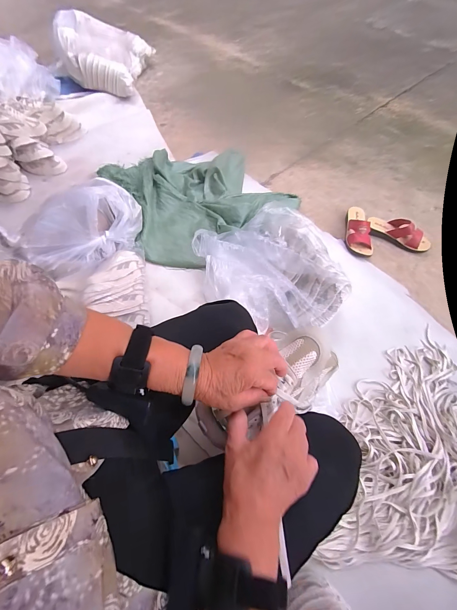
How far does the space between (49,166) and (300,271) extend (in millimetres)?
1193

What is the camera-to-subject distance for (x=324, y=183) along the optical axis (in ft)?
3.957

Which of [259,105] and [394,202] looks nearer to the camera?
[394,202]

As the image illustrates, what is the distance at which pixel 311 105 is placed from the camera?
5.136 feet

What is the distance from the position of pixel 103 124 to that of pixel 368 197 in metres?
1.317

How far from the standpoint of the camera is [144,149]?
1.319 metres

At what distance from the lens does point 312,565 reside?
1.925ft

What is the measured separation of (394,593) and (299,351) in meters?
0.624

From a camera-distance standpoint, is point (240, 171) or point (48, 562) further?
point (240, 171)

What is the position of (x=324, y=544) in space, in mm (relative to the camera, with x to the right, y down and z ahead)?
(202, 505, 586)

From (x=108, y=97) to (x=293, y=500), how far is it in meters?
1.938

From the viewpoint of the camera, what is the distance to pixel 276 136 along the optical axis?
1367 millimetres

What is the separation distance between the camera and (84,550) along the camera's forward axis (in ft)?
0.572

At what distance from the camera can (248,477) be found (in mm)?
263

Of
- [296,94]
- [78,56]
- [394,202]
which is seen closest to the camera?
[394,202]

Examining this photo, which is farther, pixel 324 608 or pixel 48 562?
pixel 324 608

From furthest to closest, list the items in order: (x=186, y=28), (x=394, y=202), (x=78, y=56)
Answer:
(x=186, y=28), (x=78, y=56), (x=394, y=202)

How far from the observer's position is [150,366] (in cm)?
28.0

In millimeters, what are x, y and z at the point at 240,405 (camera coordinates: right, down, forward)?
(13, 112, 309)

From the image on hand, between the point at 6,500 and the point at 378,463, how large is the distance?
0.742 metres

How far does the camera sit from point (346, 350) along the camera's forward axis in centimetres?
83.7

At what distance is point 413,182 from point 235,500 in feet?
4.817

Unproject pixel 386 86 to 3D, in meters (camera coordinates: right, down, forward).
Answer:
(0.945, -1.307, 1.666)
